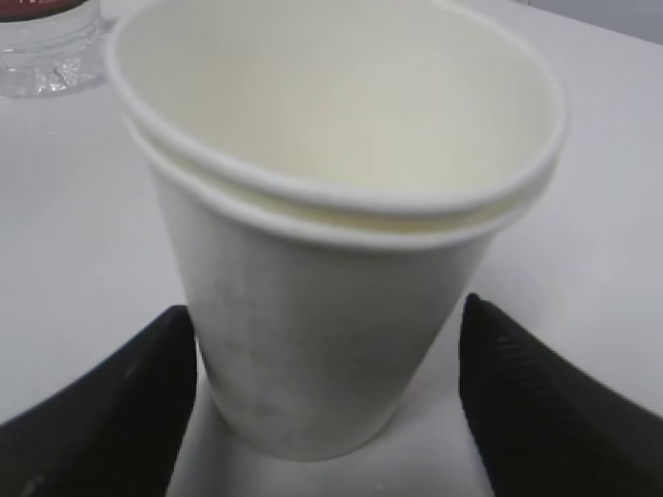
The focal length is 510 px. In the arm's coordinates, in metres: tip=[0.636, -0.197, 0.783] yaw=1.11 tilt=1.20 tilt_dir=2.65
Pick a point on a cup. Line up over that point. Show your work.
Cup: at (333, 274)
Spot straight below the gripper: (321, 381)
Error right in the image ~ -0.004 m
Error up in the image ~ -0.021 m, after correcting for the viewing angle (in raw pixels, the point is above the landing spot)
Image right, in the arm's axes = (cos(yaw), sin(yaw)) = (cos(1.11), sin(1.11)) = (0.445, 0.896)
Image up, in the arm's axes = (-sin(yaw), cos(yaw)) = (-0.896, 0.445)
Move = error right * image right + error up * image up = -0.004 * (0.445, 0.896) + (-0.021) * (-0.896, 0.445) = (0.017, -0.013) m
Target = tip + move = (0.636, -0.197) + (0.017, -0.013) = (0.653, -0.210) m
Distance to move = sqrt(0.017**2 + (-0.013)**2) = 0.021 m
Lined up before moving (within 0.02 m)? 0.021 >= 0.02, so no
